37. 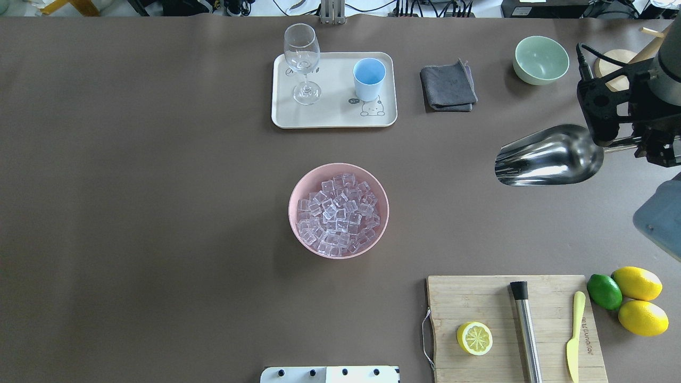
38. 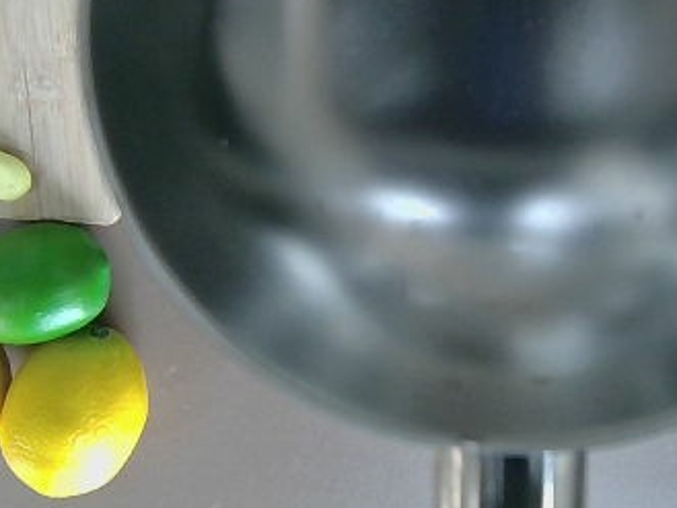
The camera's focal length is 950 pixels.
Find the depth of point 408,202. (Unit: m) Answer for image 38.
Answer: About 0.175 meters.
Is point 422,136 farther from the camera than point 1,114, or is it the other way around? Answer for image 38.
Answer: My answer is point 1,114.
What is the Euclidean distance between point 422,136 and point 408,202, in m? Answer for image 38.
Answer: 0.013 meters
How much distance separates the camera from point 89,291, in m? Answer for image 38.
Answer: Maybe 0.434 meters.
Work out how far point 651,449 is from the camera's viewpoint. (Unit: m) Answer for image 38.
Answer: 0.494 meters, roughly.
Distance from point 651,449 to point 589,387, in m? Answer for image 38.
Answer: Just about 0.355 meters.
